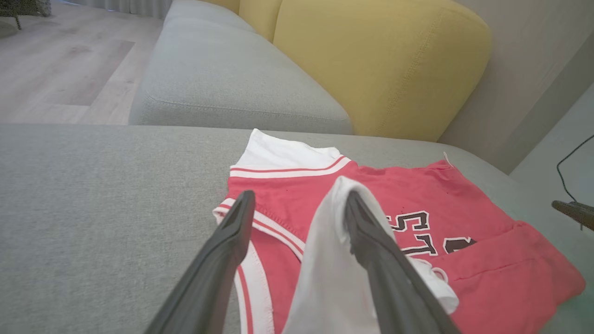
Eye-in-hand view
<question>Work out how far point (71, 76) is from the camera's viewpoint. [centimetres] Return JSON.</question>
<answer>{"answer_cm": 109.2}</answer>
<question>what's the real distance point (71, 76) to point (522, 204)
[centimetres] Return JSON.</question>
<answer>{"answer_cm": 177.2}</answer>
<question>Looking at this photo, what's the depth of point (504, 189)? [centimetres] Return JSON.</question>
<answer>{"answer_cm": 45.0}</answer>
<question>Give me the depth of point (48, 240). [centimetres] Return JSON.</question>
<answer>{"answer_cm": 15.6}</answer>
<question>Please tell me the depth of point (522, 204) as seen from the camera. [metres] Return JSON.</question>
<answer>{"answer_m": 0.415}</answer>
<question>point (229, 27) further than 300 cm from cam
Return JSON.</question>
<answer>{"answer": false}</answer>
